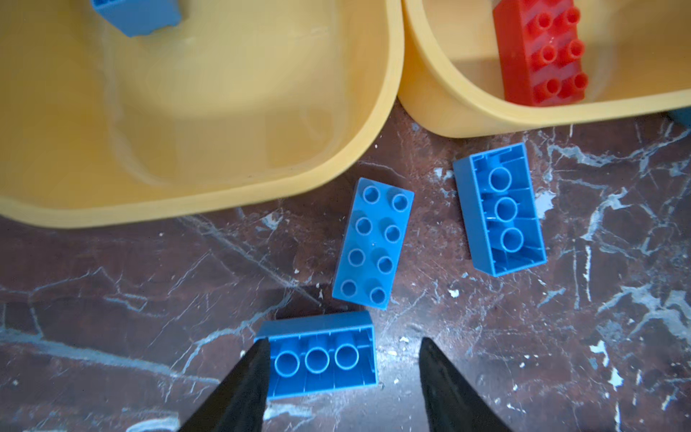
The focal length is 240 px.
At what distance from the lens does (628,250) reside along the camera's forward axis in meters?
0.162

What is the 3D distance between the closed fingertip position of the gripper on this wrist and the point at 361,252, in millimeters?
49

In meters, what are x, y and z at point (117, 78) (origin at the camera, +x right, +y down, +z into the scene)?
(-0.129, -0.072, 0.137)

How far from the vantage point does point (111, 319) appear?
145mm

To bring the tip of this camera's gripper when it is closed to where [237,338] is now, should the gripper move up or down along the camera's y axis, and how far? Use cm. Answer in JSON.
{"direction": "down", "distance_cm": 2.1}

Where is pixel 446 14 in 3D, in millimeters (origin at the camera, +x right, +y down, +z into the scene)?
(62, -114, 148)

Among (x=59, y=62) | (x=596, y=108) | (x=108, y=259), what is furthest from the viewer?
(x=108, y=259)

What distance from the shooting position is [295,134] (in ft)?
0.473

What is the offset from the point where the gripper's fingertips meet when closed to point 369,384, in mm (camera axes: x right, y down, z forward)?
(14, 34, 35)

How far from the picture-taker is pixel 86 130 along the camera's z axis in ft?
0.408

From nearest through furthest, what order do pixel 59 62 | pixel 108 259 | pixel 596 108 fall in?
1. pixel 596 108
2. pixel 59 62
3. pixel 108 259

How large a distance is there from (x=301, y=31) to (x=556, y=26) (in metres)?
0.142

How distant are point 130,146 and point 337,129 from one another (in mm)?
118

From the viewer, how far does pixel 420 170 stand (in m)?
0.153

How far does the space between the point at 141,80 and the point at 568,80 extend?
238 millimetres

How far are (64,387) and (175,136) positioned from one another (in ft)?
0.509

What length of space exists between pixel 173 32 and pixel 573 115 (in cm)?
20.0

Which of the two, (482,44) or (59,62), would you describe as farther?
(482,44)

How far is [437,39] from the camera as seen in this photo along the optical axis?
0.484ft

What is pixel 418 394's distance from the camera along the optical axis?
157mm

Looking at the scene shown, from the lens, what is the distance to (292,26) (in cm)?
14.1

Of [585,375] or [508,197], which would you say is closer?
[508,197]

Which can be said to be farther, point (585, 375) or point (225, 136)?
point (585, 375)

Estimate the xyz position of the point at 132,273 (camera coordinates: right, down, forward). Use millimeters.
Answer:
(-127, 33, 145)

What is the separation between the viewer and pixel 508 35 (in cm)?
14.2

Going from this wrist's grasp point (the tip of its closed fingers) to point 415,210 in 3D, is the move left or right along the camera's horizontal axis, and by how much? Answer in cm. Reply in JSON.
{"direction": "right", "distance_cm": 4.6}

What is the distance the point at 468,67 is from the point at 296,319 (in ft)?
0.581
